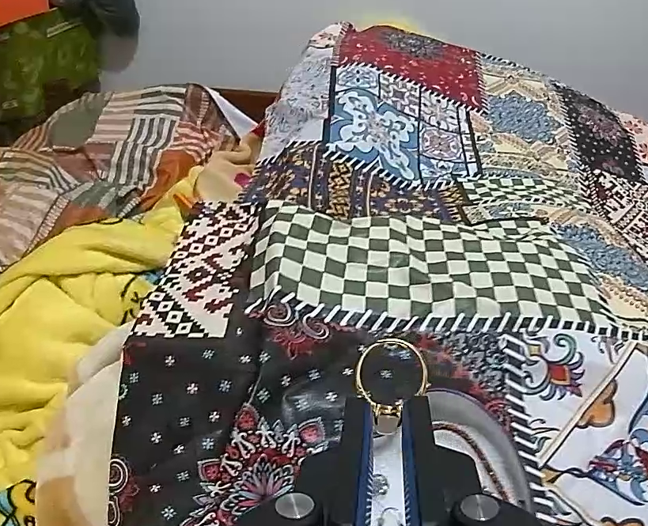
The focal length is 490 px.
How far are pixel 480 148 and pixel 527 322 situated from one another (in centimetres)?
41.4

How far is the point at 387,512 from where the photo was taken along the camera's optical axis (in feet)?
0.616

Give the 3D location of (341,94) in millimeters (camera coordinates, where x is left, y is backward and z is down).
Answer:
(-19, -616, -222)

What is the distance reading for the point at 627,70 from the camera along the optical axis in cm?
128.5

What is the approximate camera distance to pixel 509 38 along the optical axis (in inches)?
52.00

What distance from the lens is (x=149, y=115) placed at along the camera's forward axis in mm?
931

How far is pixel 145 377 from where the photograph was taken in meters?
0.269

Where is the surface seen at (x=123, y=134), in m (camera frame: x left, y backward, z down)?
(0.415, -0.912, -0.262)

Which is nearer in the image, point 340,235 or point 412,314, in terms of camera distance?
point 412,314

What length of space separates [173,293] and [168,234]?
0.156 metres

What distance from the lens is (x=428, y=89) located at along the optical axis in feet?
2.246

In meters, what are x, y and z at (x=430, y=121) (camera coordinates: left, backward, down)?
(-0.145, -0.656, -0.201)

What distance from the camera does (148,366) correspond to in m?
0.273

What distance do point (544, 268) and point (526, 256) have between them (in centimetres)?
1.7

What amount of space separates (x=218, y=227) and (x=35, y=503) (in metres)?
0.248

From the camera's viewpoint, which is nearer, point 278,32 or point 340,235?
point 340,235

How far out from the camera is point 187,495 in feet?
0.714

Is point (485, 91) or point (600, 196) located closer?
point (600, 196)

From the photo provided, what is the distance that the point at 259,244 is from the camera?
347 millimetres

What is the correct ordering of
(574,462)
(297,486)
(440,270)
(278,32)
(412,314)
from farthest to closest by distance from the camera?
(278,32) > (440,270) > (412,314) > (574,462) > (297,486)

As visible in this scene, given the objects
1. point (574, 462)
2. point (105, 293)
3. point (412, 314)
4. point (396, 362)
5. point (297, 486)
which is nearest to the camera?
point (297, 486)

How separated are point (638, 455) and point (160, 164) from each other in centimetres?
85.0

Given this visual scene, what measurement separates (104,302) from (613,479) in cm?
39.3
